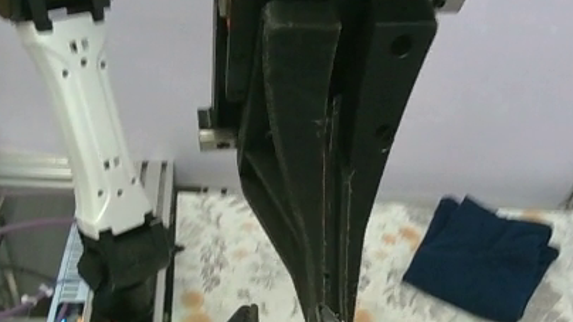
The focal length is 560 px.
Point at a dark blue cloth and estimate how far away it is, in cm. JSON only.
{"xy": [482, 261], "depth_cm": 76.5}
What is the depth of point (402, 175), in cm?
94.9
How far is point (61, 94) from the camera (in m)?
0.467
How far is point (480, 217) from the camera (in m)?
0.839
